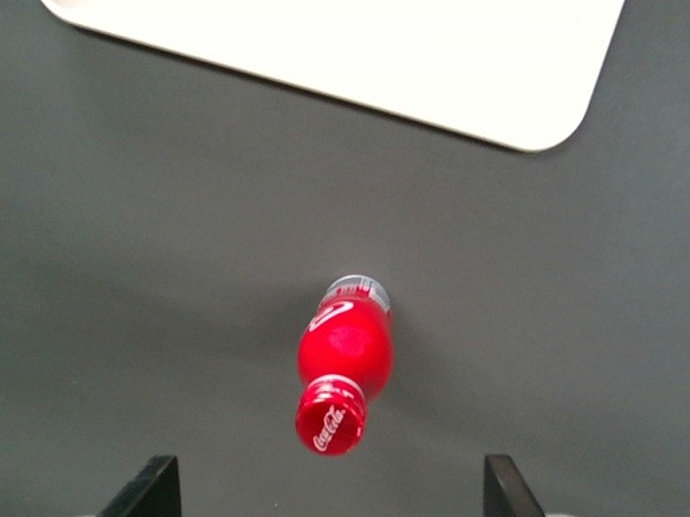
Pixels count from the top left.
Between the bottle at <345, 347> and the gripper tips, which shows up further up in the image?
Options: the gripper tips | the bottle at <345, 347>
the bottle at <345, 347>
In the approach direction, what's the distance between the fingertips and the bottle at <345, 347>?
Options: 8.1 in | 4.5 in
4.5 in
